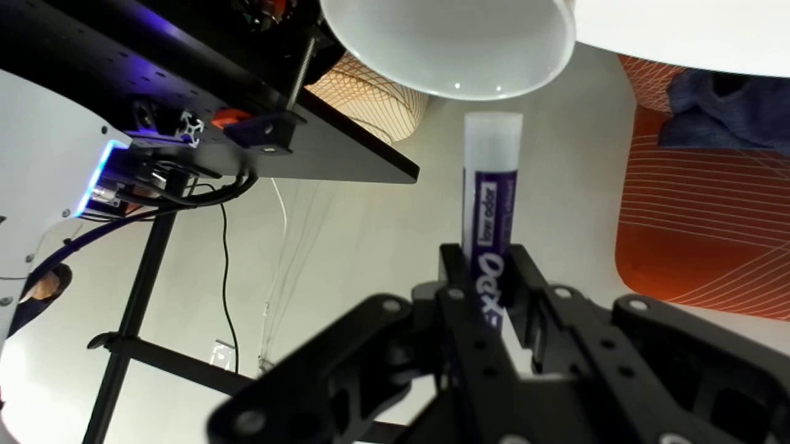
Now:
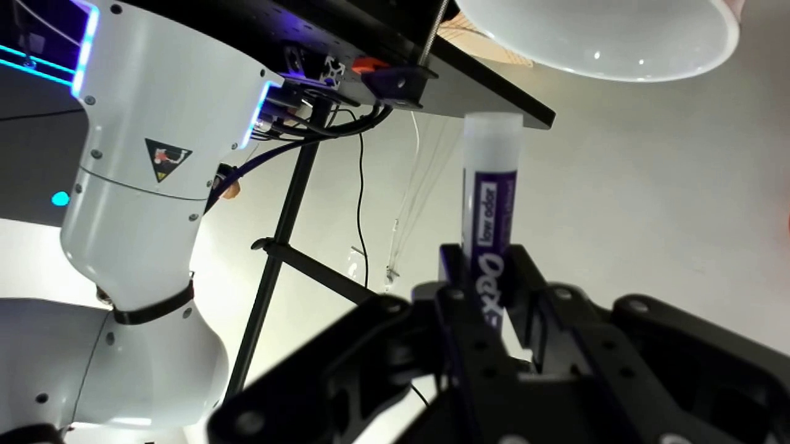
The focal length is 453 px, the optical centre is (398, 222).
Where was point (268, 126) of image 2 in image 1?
[111, 194]
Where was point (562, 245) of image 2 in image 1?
hidden
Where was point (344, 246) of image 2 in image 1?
[207, 340]
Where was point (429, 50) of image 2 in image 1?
[295, 99]
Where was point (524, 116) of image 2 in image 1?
[392, 170]
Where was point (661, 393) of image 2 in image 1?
on the gripper
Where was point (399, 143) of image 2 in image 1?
[265, 222]
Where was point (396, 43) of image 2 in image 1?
[260, 95]
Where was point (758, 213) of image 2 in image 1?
[590, 258]
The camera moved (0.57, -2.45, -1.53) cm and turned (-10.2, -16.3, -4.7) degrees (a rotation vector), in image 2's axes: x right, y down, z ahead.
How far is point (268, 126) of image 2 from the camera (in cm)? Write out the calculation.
Same point in image 1: (111, 194)
Lens distortion: small
Without the rotation = (111, 194) rotated by (10.2, 16.3, 4.7) degrees = (268, 103)
Shift in y = 103 - 126 = -23 px
Pixels from centre = 103 - 222 = -119 px
Depth = (focal length × move down - pixels from centre × move ahead) / shift = (453 × (-2.45) - (-119) × (-1.53)) / (-23) = (-1109.85 - 182.07) / (-23) = -1291.92 / (-23) = 56.2 cm
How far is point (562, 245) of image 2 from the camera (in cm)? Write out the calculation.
Same point in image 1: hidden, so can't triangulate
Estimated depth ≈ 120.3 cm
